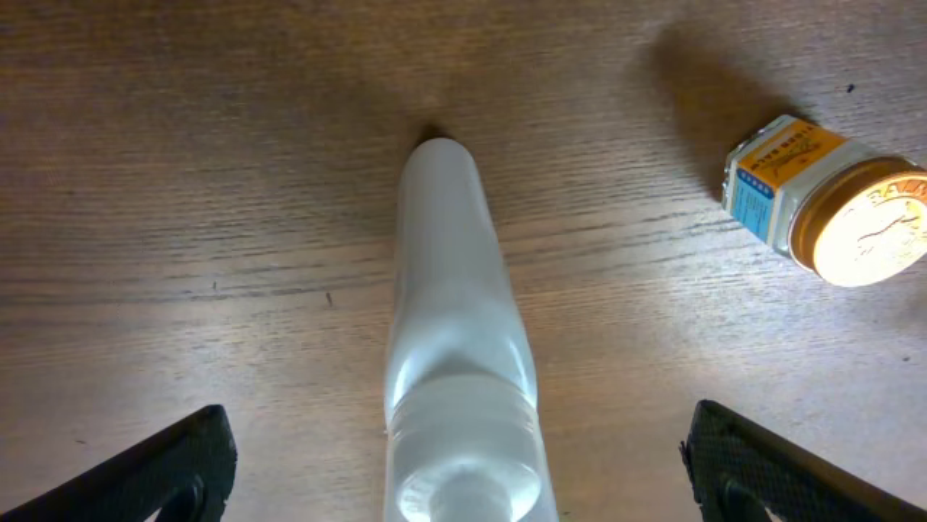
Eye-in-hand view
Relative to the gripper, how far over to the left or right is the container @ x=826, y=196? 10.6 cm to the right
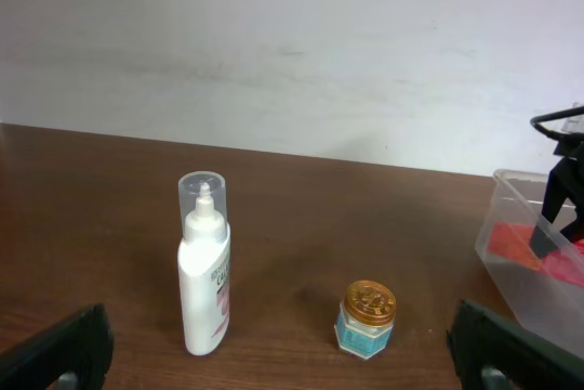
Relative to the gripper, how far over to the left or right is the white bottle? 5.1 cm to the left
